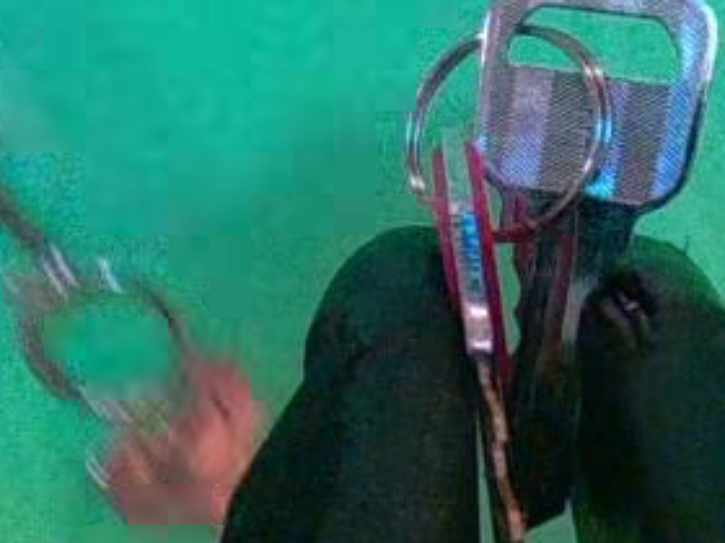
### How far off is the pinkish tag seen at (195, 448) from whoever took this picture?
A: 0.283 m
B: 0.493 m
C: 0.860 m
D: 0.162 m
D

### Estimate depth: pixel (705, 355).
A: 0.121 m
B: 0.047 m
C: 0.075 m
C

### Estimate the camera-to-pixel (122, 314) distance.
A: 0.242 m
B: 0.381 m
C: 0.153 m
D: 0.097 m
C

